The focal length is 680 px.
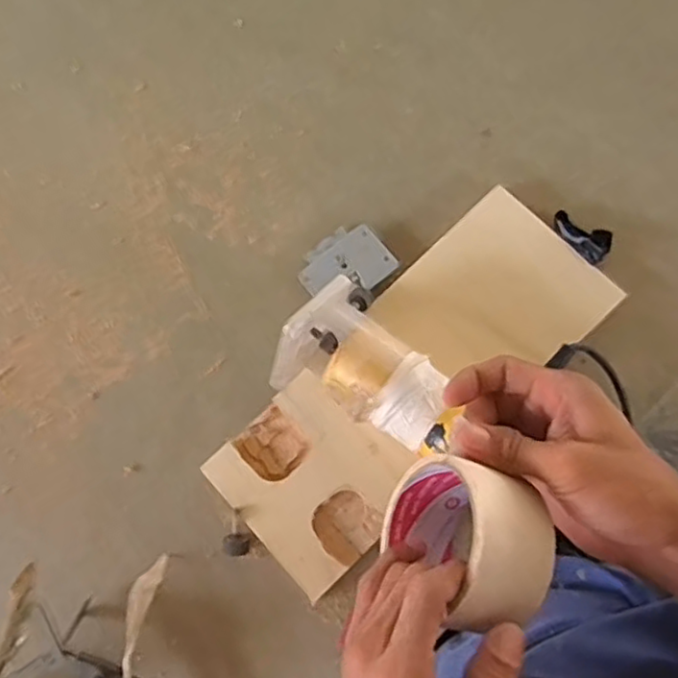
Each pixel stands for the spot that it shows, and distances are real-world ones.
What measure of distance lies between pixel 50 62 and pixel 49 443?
1.317 feet

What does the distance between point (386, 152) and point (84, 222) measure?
12.27 inches

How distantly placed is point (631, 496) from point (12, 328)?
22.35 inches

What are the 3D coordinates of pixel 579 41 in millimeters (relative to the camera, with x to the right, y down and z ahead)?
(238, -294, 677)

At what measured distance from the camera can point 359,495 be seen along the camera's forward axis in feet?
1.921

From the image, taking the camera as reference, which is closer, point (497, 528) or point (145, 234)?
point (497, 528)

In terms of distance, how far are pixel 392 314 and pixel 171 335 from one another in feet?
0.695

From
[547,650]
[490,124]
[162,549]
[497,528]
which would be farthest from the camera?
[490,124]

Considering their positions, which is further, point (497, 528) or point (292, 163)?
point (292, 163)

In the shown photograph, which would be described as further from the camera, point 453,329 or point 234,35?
point 234,35

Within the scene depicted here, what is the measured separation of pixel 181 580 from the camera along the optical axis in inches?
23.26

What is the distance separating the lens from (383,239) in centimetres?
64.3

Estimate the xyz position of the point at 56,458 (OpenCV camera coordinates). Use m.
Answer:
(-0.263, 0.111, 0.622)

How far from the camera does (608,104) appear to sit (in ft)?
2.152

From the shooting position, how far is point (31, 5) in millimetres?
722

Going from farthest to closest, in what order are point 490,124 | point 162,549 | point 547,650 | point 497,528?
point 490,124 → point 162,549 → point 547,650 → point 497,528

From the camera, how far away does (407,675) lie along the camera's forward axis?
1.041ft

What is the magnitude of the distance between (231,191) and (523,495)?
0.427m

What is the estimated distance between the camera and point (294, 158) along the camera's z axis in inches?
26.27

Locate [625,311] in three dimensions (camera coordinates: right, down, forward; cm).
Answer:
(24.9, -2.4, 59.8)

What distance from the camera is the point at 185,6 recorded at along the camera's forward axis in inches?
27.83

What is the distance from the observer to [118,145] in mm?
686

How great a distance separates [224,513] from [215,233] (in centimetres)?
26.4
